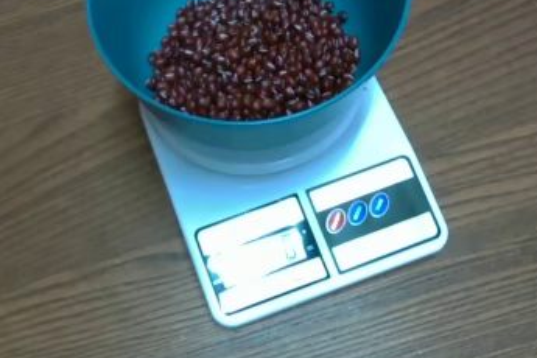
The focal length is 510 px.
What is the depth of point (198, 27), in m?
0.32
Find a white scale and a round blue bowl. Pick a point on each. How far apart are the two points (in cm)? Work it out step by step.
White scale: pixel (307, 226), depth ≈ 30.8 cm
Round blue bowl: pixel (134, 0), depth ≈ 29.6 cm
Offset in the image plane ≈ 16.7 cm
Depth offset = 30.8 - 29.6 = 1.2 cm
Distance = sqrt(offset in the image plane^2 + depth offset^2) = sqrt(16.7^2 + 1.2^2) = 16.7 cm
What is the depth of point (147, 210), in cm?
33.9
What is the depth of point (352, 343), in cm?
30.7
